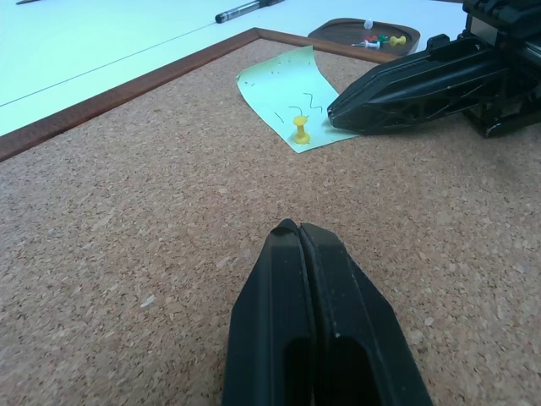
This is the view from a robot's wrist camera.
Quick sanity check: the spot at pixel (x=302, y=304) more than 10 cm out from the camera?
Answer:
nope
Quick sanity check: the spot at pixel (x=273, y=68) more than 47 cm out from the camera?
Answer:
nope
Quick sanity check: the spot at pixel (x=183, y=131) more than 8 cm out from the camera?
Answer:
yep
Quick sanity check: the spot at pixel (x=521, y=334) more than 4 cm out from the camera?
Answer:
yep
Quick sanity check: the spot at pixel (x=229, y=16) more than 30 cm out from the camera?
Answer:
yep
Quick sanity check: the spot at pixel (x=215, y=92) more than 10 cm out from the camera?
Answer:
yep
